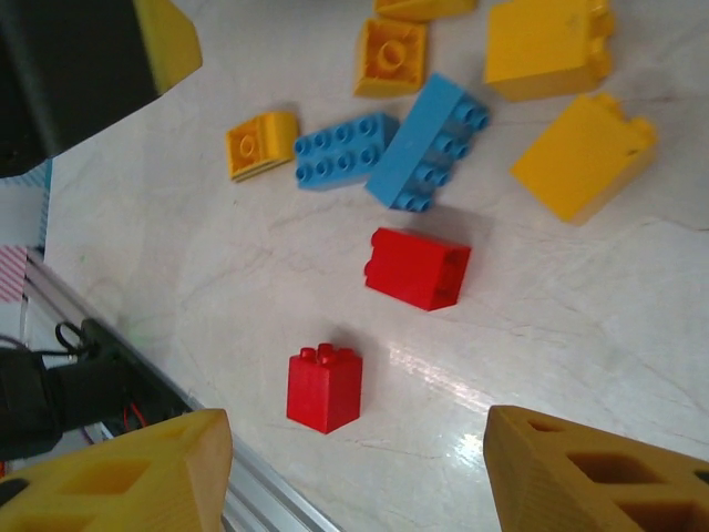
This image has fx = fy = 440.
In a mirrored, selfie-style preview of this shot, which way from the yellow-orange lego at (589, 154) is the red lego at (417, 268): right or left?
right
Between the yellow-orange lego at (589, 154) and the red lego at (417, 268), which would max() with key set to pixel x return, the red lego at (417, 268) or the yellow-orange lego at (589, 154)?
the yellow-orange lego
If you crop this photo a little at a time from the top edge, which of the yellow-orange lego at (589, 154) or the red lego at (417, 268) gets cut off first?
the yellow-orange lego
